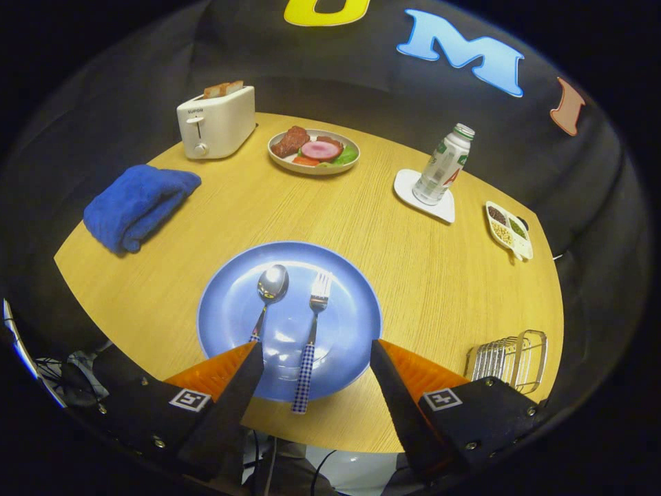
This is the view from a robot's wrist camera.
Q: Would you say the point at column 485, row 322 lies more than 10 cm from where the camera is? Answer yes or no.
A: yes
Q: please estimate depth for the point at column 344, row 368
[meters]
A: 0.203
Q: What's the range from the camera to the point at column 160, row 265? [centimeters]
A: 25.9
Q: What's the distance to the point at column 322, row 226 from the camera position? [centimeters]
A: 34.5
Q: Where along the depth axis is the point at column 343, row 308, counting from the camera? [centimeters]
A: 25.7
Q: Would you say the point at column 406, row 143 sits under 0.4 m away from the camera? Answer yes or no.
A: no
